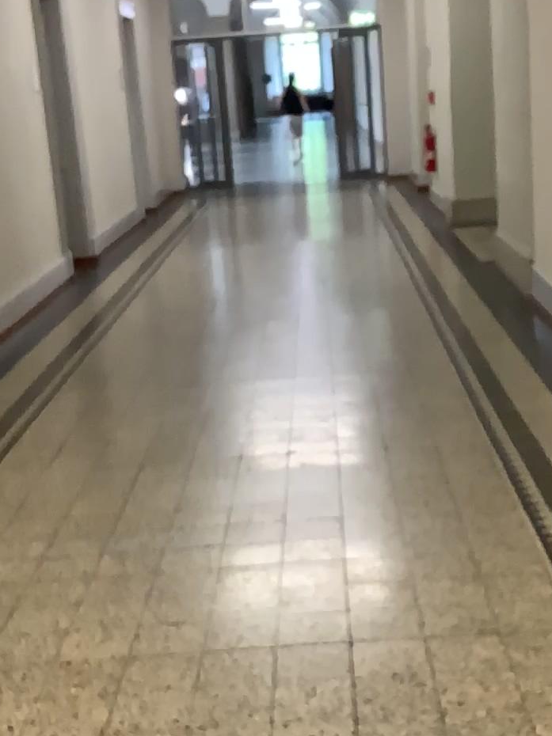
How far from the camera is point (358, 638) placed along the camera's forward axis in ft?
11.3

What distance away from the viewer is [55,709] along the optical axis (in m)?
3.16

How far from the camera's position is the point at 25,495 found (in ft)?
15.9

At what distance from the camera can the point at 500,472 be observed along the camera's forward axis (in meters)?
4.72

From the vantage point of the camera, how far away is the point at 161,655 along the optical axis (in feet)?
11.2
